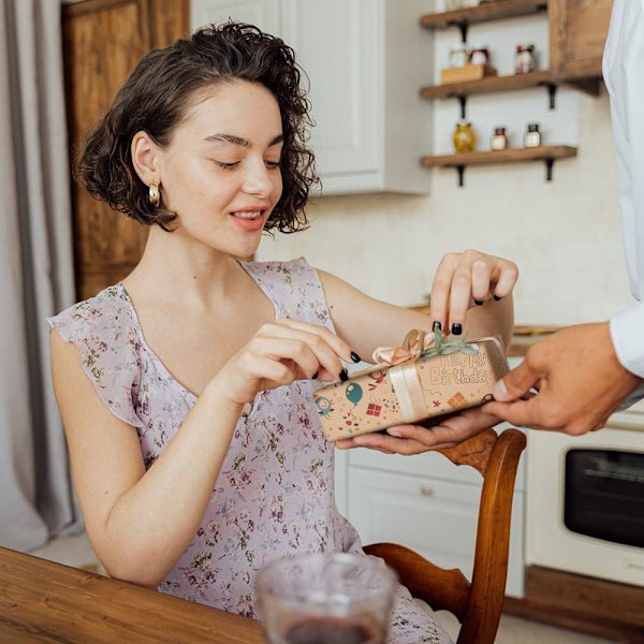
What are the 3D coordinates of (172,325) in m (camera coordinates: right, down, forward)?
(-0.24, 0.01, 1.23)

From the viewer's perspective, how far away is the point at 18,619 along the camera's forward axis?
755 mm

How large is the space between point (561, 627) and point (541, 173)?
4.73ft

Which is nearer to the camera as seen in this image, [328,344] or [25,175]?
[328,344]

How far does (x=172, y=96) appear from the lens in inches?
47.4

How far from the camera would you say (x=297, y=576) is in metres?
0.49

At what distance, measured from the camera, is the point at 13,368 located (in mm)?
2994

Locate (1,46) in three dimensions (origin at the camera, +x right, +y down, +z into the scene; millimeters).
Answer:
(-1223, -1051, 2932)

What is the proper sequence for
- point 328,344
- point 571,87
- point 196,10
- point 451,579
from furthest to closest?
point 196,10 > point 571,87 > point 451,579 > point 328,344

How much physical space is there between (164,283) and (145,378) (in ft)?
0.60

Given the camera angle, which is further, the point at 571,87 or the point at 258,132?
the point at 571,87

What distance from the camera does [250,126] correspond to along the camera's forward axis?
1.21 meters

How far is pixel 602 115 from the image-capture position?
8.09 ft

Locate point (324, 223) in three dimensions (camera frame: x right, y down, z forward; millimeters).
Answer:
(11, -387, 3027)

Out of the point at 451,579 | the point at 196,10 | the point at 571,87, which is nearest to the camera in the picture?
the point at 451,579

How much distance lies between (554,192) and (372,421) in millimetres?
1876

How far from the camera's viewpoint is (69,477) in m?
3.29

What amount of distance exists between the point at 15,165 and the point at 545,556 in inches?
96.8

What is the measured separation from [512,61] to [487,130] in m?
0.24

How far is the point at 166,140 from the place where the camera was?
123 cm

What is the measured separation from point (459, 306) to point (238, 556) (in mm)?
491

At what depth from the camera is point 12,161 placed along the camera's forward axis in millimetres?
2979
